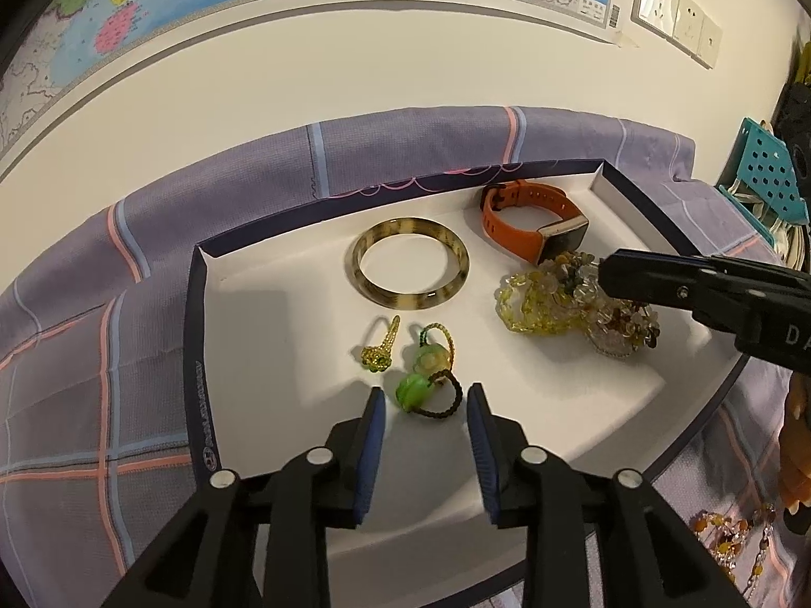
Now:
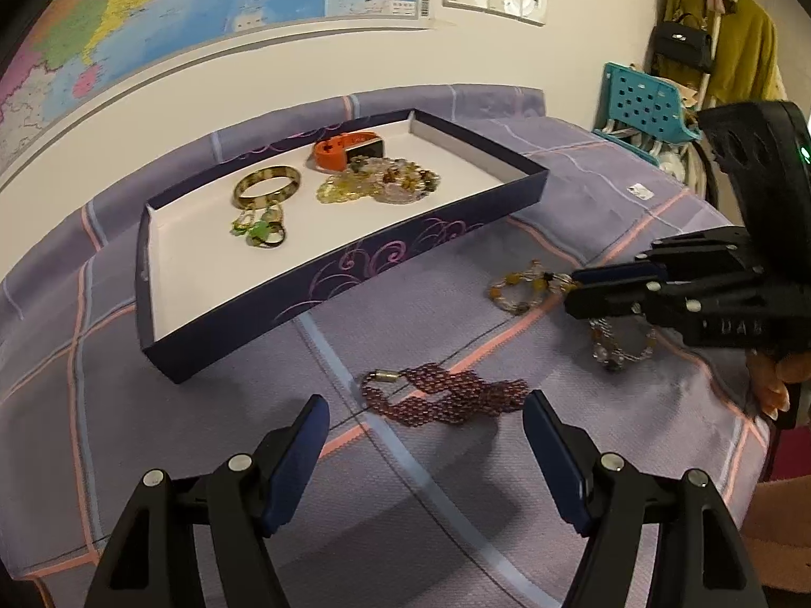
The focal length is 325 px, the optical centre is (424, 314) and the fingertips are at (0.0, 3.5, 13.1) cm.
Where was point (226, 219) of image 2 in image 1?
[340, 314]
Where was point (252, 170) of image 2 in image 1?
[383, 217]
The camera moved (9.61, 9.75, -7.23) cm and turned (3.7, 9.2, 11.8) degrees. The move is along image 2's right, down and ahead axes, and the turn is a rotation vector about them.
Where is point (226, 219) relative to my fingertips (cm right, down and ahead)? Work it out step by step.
Same point in image 1: (340, 314)
Lens distortion: too large to triangulate
Estimated depth ≈ 21.6 cm
Right of the camera ≈ -15.7 cm
Down from the camera ≈ -7.6 cm
Offset = (right, down, depth) − fingertips = (-15.7, -7.6, 21.6) − (0.0, 3.5, 13.1) = (-15.7, -11.1, 8.5) cm
Between the fingers? no
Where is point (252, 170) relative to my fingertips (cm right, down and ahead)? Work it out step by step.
Same point in image 1: (383, 217)
Lens distortion: too large to triangulate
Estimated depth ≈ 24.9 cm
Right of the camera ≈ -15.9 cm
Down from the camera ≈ -13.4 cm
Offset = (right, down, depth) − fingertips = (-15.9, -13.4, 24.9) − (0.0, 3.5, 13.1) = (-15.9, -16.9, 11.8) cm
Between the fingers? no
